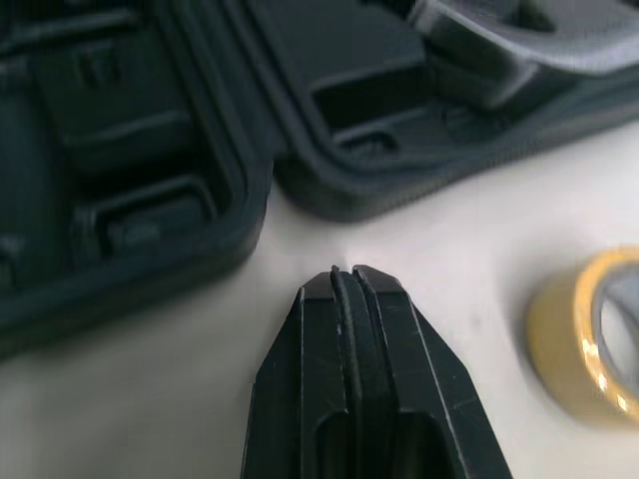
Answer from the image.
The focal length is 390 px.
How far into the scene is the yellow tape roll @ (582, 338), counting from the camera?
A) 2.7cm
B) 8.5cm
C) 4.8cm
B
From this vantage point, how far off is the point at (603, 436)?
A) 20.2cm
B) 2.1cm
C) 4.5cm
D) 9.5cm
D
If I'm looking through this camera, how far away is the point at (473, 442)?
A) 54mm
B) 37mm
A
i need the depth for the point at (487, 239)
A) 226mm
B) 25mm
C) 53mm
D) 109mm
D
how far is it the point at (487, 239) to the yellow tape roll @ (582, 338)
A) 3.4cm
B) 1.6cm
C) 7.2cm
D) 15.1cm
A
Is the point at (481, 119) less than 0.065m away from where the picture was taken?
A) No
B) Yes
A
